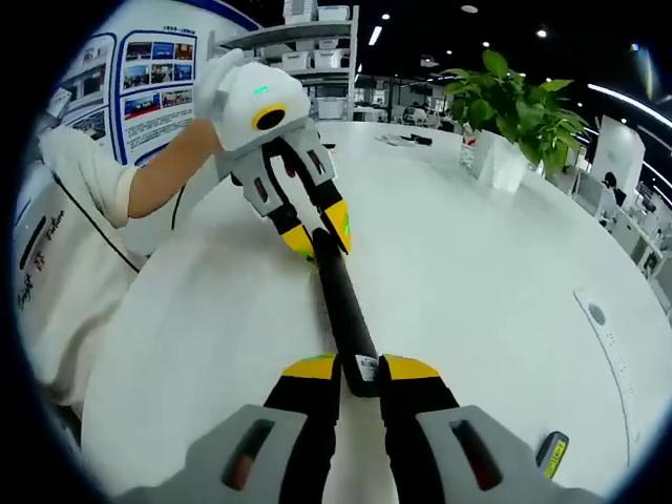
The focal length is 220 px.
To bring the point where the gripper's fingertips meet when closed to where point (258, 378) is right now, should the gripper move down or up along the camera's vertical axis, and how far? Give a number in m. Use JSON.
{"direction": "down", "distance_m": 0.026}

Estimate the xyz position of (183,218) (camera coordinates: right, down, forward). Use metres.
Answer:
(-0.285, -0.065, 0.283)

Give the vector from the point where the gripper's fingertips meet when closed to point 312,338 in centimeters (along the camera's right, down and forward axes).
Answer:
(-4.2, 0.3, 2.5)

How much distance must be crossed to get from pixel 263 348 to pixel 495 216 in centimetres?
38.1

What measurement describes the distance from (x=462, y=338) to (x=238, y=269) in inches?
8.47

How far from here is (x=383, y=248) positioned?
0.780 feet

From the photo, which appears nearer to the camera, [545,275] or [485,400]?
[485,400]

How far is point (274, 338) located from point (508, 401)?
0.18 meters

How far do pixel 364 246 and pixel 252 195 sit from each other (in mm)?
127

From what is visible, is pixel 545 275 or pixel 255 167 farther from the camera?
pixel 545 275

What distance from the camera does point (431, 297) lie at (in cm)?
18.6

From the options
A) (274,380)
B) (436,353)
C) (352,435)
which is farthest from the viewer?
(436,353)

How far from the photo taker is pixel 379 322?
6.50 inches

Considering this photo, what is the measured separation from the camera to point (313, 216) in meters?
0.28

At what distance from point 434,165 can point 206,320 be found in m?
0.59

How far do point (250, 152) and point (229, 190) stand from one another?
0.837 ft

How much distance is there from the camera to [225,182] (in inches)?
15.71

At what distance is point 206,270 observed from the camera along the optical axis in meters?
0.20

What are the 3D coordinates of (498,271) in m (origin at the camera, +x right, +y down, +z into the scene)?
(0.164, 0.015, 0.216)

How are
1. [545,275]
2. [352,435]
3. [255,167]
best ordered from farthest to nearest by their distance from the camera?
[545,275]
[255,167]
[352,435]

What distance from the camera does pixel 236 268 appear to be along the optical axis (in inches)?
8.00

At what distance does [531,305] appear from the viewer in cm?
17.6

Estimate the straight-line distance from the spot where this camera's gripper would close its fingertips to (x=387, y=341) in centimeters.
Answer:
2.9

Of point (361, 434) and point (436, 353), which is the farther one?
point (436, 353)

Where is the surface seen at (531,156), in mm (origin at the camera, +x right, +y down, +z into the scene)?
(363, -208, 309)

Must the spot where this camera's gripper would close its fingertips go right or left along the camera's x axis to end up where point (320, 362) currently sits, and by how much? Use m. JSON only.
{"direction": "left", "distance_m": 0.027}

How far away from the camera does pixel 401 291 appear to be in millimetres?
191
